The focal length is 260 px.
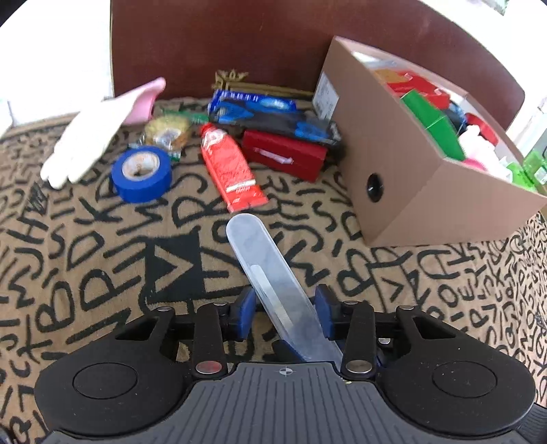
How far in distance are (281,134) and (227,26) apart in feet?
0.62

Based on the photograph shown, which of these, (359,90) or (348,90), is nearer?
(359,90)

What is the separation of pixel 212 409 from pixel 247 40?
1.239 feet

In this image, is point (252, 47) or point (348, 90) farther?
point (252, 47)

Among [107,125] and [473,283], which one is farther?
[473,283]

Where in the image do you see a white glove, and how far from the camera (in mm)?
(85,143), 183 mm

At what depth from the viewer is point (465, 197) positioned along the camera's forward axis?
6.95 inches

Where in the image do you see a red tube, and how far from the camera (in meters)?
(230, 167), 0.229 meters

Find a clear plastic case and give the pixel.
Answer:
(270, 273)

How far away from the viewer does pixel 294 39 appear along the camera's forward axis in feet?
0.92

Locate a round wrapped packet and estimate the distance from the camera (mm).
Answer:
[167, 131], 228 mm

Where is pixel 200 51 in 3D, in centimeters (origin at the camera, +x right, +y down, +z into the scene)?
(-11.3, -24.7, 27.1)

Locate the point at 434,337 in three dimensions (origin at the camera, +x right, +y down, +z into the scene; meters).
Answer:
(0.055, 0.038, 0.076)

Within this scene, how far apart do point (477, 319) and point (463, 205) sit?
0.442 feet

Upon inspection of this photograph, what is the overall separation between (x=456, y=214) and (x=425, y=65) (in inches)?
12.16

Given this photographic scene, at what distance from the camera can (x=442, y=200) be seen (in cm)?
17.7

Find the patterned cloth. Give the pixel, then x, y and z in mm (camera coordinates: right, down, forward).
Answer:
(102,266), at (-139, 26, 160)

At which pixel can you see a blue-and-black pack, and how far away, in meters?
[270, 115], 0.247 meters

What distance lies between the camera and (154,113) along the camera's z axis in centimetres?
27.5

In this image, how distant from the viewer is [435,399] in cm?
4.3

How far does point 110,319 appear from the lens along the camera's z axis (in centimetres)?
14.1

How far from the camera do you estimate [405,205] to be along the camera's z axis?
0.18m

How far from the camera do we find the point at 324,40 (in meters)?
0.28
